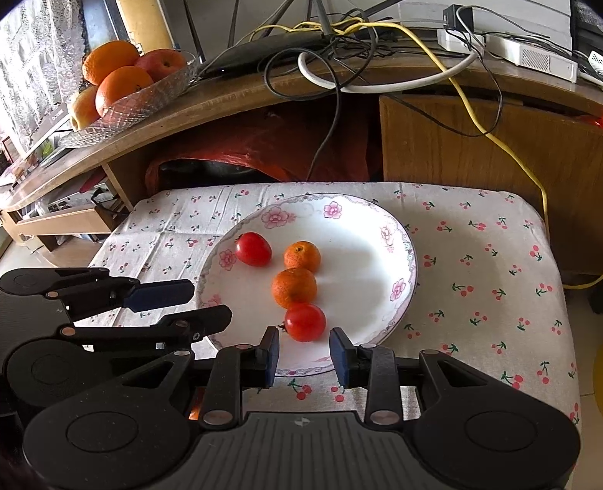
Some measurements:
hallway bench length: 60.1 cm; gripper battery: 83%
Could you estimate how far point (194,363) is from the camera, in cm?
approximately 8.7 centimetres
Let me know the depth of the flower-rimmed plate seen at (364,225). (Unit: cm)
approximately 26.2 centimetres
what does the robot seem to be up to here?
it looks like it's about to pick up one of the small fruits from the plate.
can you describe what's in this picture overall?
a black robot gripper is reaching over a white plate with pink flowers, which holds a few small red and orange fruits on a cherry-print cloth. behind it is a curved wooden desk with a tangle of cables and some electronics. a glass bowl of larger fruit sits on the left side of the desk.
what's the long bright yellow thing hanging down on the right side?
it's a yellow cable.
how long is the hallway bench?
60.1 cm
